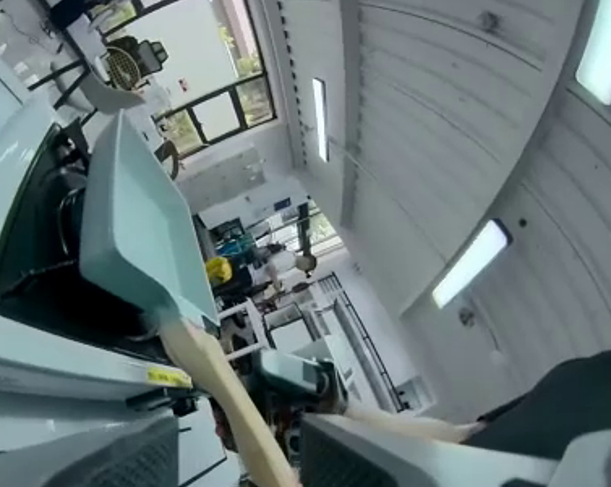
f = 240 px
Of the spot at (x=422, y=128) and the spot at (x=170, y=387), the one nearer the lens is the spot at (x=170, y=387).
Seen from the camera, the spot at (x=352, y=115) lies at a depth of 3.05 meters.
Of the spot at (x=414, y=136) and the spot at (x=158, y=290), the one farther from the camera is the spot at (x=414, y=136).
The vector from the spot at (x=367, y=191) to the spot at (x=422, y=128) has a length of 1.45 meters.
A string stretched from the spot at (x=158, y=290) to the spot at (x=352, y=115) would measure 3.39 meters.
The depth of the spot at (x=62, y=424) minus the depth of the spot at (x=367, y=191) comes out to -3.59 meters.
